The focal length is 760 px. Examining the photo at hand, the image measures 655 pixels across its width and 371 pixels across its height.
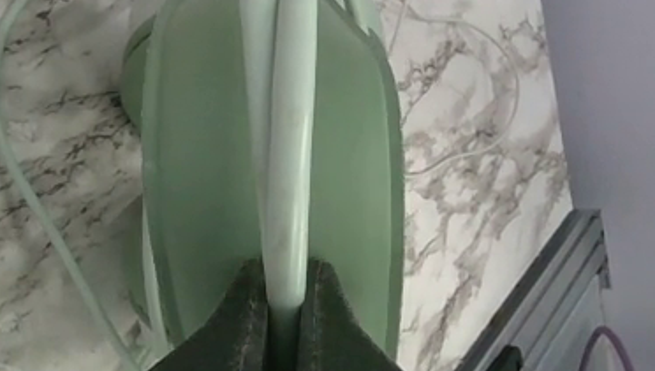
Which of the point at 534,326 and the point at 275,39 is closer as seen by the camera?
the point at 275,39

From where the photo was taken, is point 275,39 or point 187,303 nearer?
point 275,39

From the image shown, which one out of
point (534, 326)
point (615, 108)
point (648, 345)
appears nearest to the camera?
point (534, 326)

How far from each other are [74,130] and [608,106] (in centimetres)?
54.2

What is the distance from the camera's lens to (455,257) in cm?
53.9

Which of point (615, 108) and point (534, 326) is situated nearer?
point (534, 326)

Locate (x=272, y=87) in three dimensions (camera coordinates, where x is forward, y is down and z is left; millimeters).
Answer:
(126, -16, 9)

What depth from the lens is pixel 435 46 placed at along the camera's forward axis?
50.8 centimetres

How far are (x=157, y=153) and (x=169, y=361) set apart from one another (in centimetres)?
6.6

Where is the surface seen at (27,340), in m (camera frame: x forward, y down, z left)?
(0.277, 0.056, 0.109)

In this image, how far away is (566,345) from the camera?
0.707m

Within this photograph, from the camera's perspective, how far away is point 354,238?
14.8 cm

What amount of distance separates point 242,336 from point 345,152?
2.14 inches

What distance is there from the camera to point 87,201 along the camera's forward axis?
295 millimetres

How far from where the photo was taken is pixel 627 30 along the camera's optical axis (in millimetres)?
657

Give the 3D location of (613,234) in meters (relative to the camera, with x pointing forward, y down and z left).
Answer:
(0.755, 0.049, -0.284)

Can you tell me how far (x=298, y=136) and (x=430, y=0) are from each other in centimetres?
40.6

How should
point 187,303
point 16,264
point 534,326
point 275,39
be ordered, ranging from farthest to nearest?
point 534,326, point 16,264, point 187,303, point 275,39

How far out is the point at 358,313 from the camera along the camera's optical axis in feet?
0.499

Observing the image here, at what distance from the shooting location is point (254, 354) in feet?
0.318

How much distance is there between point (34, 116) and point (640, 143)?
1.892 feet

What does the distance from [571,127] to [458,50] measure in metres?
0.241

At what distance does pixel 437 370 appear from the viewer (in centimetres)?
52.1
